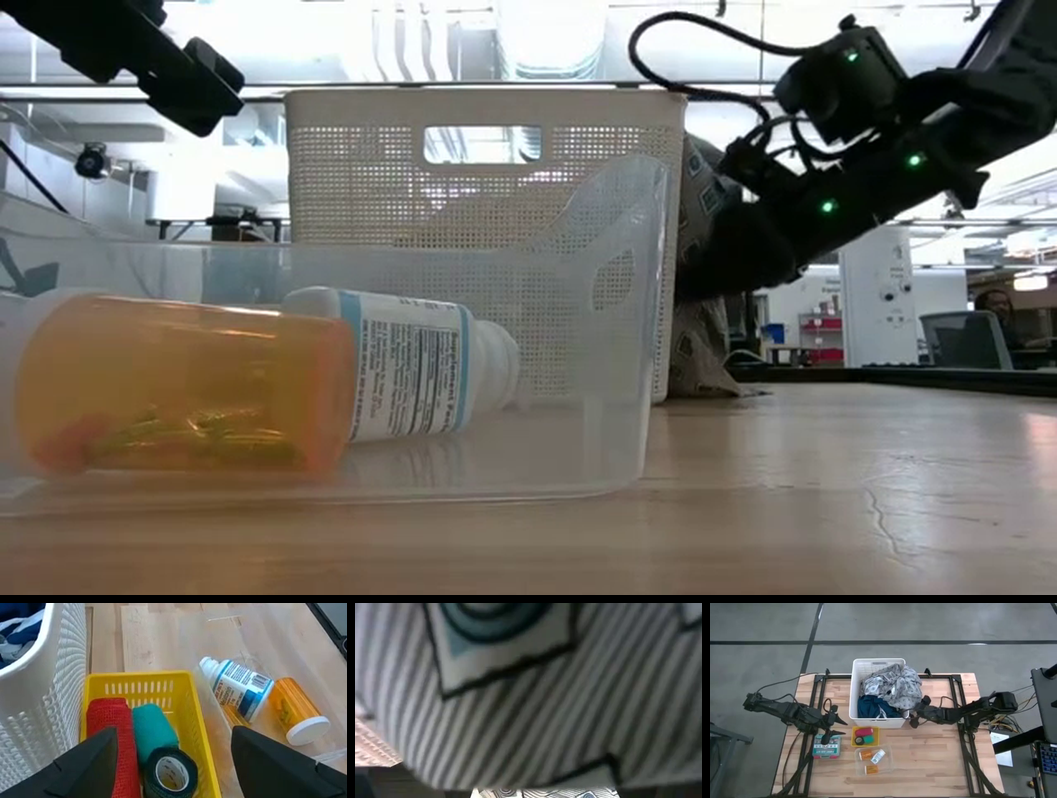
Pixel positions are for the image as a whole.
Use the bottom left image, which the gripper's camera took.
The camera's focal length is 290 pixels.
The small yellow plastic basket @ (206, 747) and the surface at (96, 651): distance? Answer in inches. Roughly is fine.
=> roughly 9 inches
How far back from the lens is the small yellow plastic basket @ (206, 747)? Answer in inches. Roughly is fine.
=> roughly 11 inches
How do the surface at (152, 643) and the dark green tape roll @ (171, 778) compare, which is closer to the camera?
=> the dark green tape roll @ (171, 778)
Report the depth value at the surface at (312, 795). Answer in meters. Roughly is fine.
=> roughly 0.06 meters
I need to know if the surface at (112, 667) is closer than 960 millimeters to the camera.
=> yes
